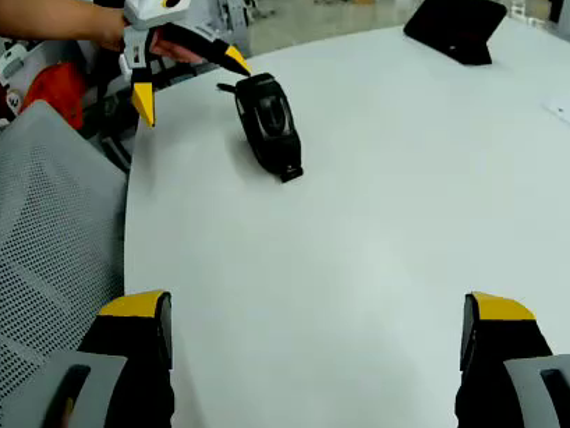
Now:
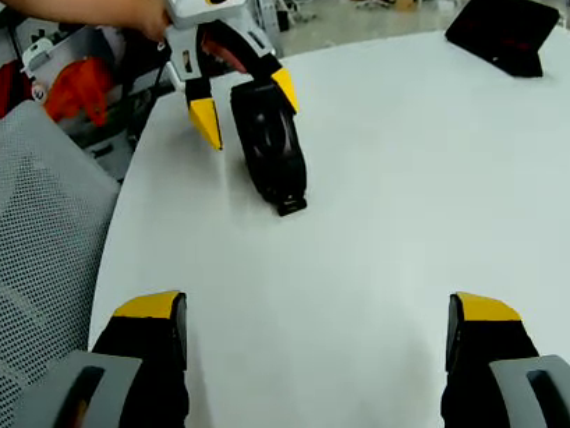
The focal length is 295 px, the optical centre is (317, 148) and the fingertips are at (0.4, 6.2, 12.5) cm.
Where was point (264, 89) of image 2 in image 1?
[265, 82]
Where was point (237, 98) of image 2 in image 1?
[244, 90]
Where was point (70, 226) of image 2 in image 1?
[86, 215]
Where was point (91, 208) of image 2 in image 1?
[104, 197]
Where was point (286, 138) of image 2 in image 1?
[285, 121]
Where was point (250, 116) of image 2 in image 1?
[256, 102]
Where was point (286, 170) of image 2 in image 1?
[283, 147]
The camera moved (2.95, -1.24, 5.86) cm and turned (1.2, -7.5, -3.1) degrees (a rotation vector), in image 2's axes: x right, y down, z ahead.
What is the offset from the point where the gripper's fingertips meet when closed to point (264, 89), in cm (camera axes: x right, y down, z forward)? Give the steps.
Same point in image 1: (265, 82)
Lens distortion: small
Without the rotation = (265, 82) rotated by (-1.2, 7.5, 3.1) degrees = (308, 88)
Disparity in x = 308 - 264 = 44 px
Pixels from centre = 308 - 317 = -9 px
Depth = (focal length × move right - pixels from centre × move ahead) / disparity = (295 × 2.95 - (-9) × 5.86) / 44 = (870.25 - (-52.74)) / 44 = 922.99 / 44 = 21.0 cm
Right of the camera ≈ -3.9 cm
Down from the camera ≈ -4.3 cm
Offset = (right, down, depth) - fingertips = (-3.9, -4.3, 21.0) - (0.4, 6.2, 12.5) = (-4.3, -10.5, 8.5) cm
If I closed now, would that point be between the fingertips? no
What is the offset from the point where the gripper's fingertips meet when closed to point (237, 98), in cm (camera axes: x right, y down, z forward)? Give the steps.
Same point in image 1: (244, 90)
Lens distortion: small
Without the rotation = (244, 90) rotated by (-1.2, 7.5, 3.1) degrees = (287, 95)
Disparity in x = 287 - 237 = 50 px
Pixels from centre = 287 - 317 = -30 px
Depth = (focal length × move right - pixels from centre × move ahead) / disparity = (295 × 2.95 - (-30) × 5.86) / 50 = (870.25 - (-175.8)) / 50 = 1046.05 / 50 = 20.9 cm
Right of the camera ≈ -5.9 cm
Down from the camera ≈ -3.7 cm
Offset = (right, down, depth) - fingertips = (-5.9, -3.7, 20.9) - (0.4, 6.2, 12.5) = (-6.3, -9.9, 8.4) cm
If I closed now, would that point be between the fingertips? no
